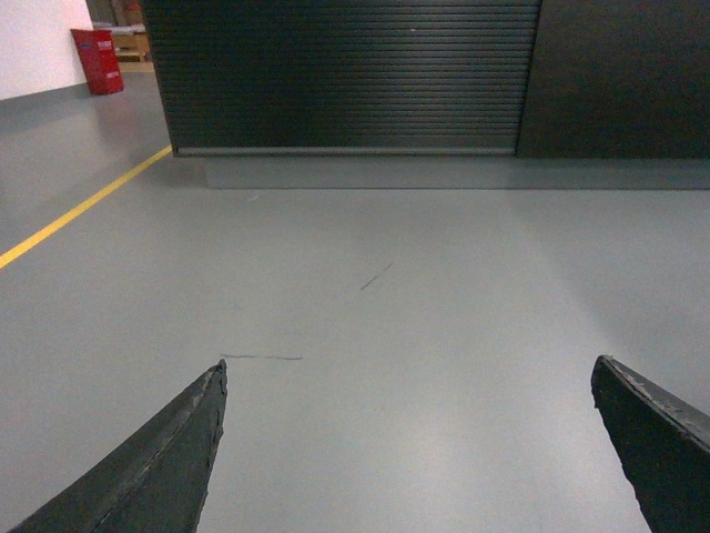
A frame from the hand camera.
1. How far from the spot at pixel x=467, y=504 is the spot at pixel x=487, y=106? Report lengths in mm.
1385 mm.
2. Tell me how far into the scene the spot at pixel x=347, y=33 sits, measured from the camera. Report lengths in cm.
152.0 cm.
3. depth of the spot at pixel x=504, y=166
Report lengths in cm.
179.4 cm.
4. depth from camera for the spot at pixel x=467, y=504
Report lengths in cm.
69.9 cm.
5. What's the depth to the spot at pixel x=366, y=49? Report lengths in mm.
1543 mm.
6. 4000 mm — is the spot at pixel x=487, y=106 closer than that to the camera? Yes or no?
Yes.
